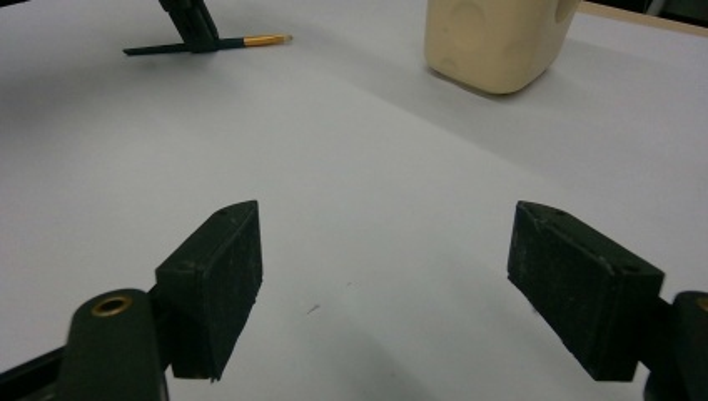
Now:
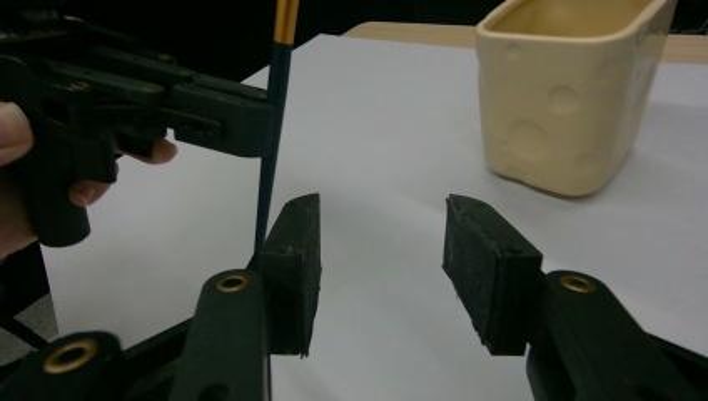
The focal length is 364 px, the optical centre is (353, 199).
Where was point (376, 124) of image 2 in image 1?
[324, 21]
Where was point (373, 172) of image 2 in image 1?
[312, 58]
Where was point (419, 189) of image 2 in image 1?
[356, 76]
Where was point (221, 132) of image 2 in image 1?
moved
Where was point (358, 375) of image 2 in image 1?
[264, 210]
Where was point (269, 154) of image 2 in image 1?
moved
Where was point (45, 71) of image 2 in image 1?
out of view
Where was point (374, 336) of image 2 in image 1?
[288, 182]
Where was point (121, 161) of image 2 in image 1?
[15, 10]
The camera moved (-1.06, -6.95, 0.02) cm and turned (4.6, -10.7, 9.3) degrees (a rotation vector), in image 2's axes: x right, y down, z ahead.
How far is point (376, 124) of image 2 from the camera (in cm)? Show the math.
Same point in image 1: (324, 21)
Lens distortion: small
With the camera's turn undone = (324, 21) rotated by (-4.6, 10.7, -9.3) degrees = (367, 58)
Disparity in y = 58 − 124 = -66 px
Pixels from centre = 58 − 199 = -141 px
Depth = (focal length × move down − pixels from centre × move ahead) / disparity = (364 × (-6.95) − (-141) × 0.02) / (-66) = (-2529.8 − (-2.82)) / (-66) = -2526.98 / (-66) = 38.3 cm
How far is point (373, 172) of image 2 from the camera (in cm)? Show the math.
Same point in image 1: (312, 58)
Lens distortion: small
With the camera's turn undone = (312, 58) rotated by (-4.6, 10.7, -9.3) degrees = (361, 94)
Disparity in y = 94 − 172 = -78 px
Pixels from centre = 94 − 199 = -105 px
Depth = (focal length × move down − pixels from centre × move ahead) / disparity = (364 × (-6.95) − (-105) × 0.02) / (-78) = (-2529.8 − (-2.1)) / (-78) = -2527.7 / (-78) = 32.4 cm
